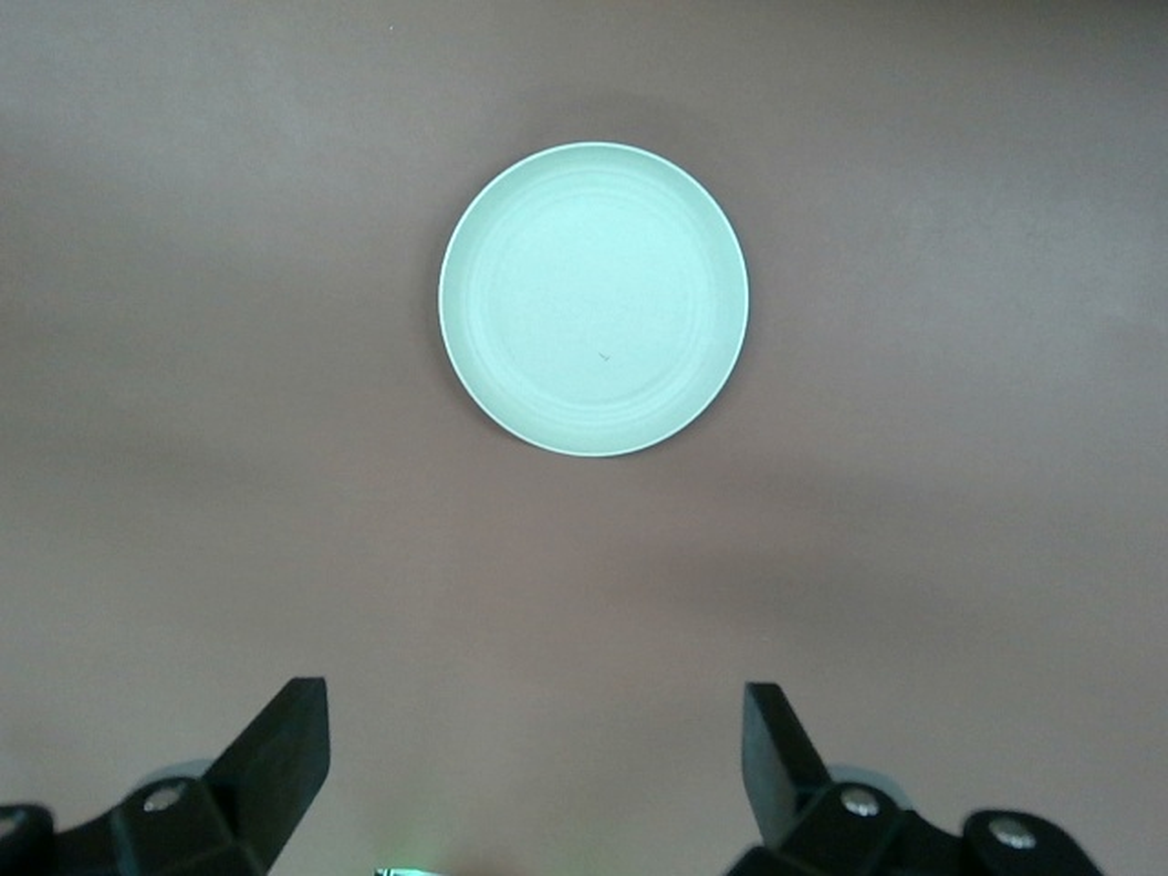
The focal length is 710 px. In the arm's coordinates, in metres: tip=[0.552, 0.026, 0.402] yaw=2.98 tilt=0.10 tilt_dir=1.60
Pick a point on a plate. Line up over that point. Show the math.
Plate: pixel (594, 296)
Going straight down, the gripper lands at: (559, 411)
Gap right in the picture ≈ 0.027 m
Gap up in the picture ≈ 0.087 m
Picture right, in the arm's axes = (cos(yaw), sin(yaw)) = (cos(2.98), sin(2.98)) = (-0.987, 0.161)
Picture up, in the arm's axes = (-sin(yaw), cos(yaw)) = (-0.161, -0.987)
Move = gap right × picture right + gap up × picture up = 0.027 × (-0.987, 0.161) + 0.087 × (-0.161, -0.987) = (-0.041, -0.082) m
Target = tip + move = (0.552, 0.026) + (-0.041, -0.082) = (0.511, -0.056) m
Distance to move = √((-0.041)² + (-0.082)²) = 0.092 m
Lined up before the move (within 0.02 m)? 0.092 ≥ 0.02, so no
